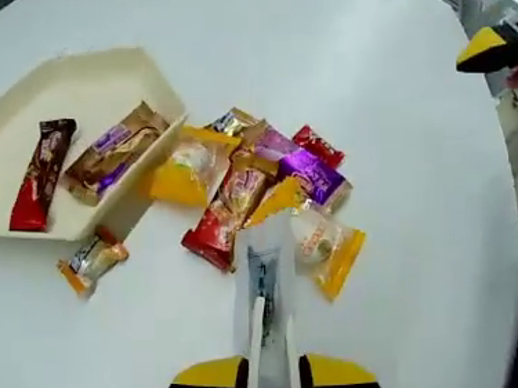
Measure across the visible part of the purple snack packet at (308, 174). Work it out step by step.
True span ≈ 5.3 cm
Edge pixels: (283, 156), (342, 199)
Apparent span = √((342 − 283)² + (199 − 156)²) = 73 px
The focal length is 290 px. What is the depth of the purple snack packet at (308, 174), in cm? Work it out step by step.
Distance from the camera = focal length × true span / apparent span = 290 × 5.3 / 73 = 21.1 cm
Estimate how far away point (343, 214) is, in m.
0.21
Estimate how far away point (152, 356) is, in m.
0.14
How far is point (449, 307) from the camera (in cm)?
19.3
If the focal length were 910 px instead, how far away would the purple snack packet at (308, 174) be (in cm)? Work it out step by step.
Distance from the camera = focal length × true span / apparent span = 910 × 5.3 / 73 = 66.1 cm
